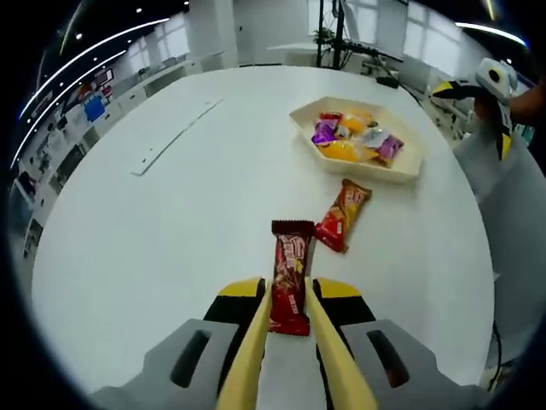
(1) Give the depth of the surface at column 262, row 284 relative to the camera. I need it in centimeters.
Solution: 9.8
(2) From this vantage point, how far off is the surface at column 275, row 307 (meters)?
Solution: 0.120
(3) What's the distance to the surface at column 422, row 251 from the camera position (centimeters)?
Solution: 14.7
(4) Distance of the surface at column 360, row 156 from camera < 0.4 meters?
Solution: yes
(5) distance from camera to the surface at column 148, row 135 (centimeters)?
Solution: 32.2
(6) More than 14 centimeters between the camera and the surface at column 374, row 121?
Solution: yes
